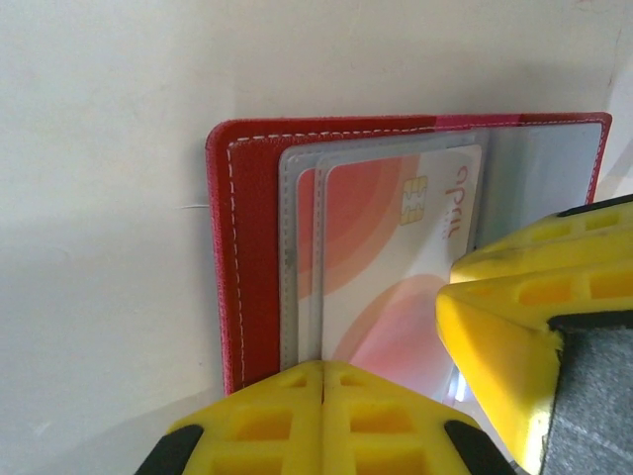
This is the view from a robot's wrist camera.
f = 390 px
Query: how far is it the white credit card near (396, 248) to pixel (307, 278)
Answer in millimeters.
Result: ~27 millimetres
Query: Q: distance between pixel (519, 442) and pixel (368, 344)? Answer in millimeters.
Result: ~39 millimetres
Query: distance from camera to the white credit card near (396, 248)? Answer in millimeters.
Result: ~99 millimetres
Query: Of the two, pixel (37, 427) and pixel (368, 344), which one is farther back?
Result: pixel (368, 344)
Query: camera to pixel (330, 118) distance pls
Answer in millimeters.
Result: ~81 millimetres
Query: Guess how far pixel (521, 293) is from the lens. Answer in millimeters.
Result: ~85 millimetres
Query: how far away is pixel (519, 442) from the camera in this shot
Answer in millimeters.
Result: ~78 millimetres
